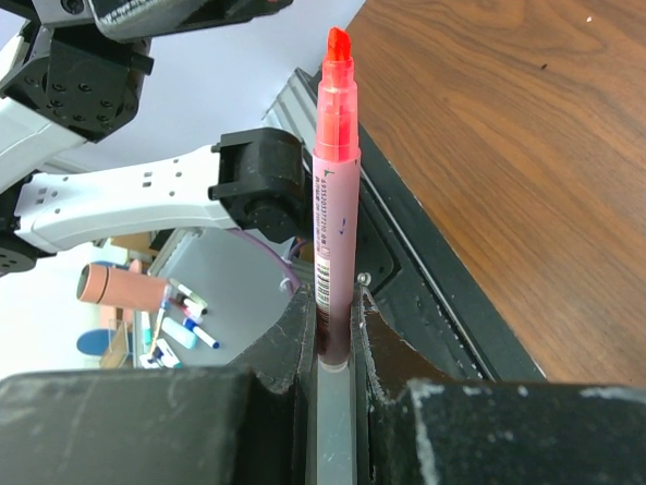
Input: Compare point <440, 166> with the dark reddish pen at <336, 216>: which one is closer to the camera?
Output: the dark reddish pen at <336, 216>
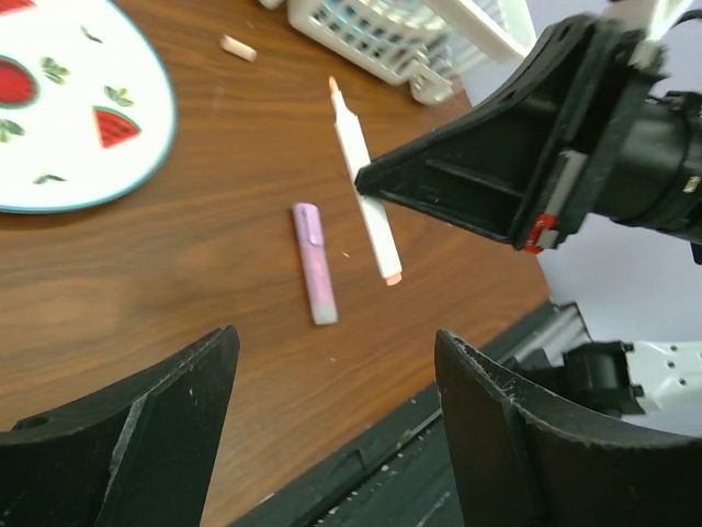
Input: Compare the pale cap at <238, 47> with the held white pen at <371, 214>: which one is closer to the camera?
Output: the held white pen
